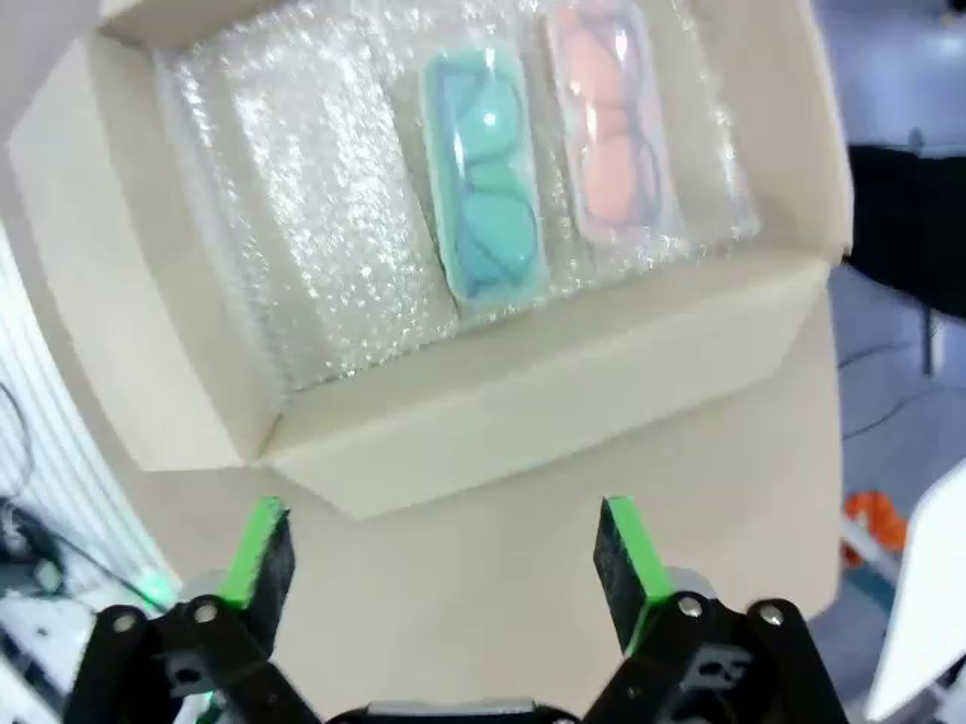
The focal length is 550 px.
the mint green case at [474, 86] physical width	58 mm
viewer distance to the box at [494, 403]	284 mm
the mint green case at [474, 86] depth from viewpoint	280 mm
